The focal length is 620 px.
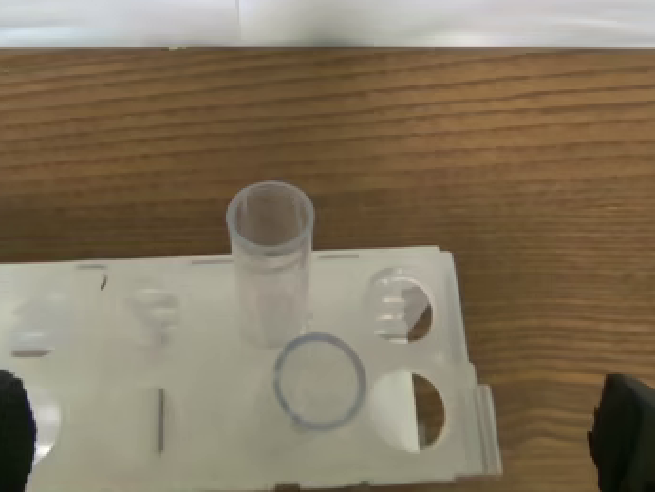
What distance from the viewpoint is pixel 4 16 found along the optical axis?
27.0 cm

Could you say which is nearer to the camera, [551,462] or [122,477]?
[122,477]

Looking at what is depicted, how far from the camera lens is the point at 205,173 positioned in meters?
0.266

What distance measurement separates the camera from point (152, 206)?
10.18 inches

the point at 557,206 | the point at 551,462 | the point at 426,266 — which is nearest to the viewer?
the point at 426,266

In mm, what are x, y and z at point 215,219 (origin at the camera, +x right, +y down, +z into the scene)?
(-47, -11, 258)

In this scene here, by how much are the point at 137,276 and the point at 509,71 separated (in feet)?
0.708

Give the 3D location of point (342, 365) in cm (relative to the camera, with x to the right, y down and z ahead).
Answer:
(0.4, 2.9, 15.1)

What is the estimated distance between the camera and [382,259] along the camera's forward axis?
161 millimetres

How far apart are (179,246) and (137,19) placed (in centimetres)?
10.8

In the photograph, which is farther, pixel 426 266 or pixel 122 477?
pixel 426 266

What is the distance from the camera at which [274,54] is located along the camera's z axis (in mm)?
293

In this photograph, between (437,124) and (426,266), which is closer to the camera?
(426,266)

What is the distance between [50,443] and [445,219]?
0.177 metres

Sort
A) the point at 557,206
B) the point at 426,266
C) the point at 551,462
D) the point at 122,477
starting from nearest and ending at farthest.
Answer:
1. the point at 122,477
2. the point at 426,266
3. the point at 551,462
4. the point at 557,206

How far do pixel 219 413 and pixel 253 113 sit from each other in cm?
16.7

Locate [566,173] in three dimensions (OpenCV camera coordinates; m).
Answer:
(0.105, -0.032, 0.276)

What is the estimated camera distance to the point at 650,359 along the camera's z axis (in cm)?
24.6

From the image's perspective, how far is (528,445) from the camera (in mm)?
231

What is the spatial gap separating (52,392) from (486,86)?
0.230 meters

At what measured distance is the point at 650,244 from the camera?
0.265 meters

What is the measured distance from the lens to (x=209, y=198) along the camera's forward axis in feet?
0.859

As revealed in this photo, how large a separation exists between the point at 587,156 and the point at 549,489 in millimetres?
143
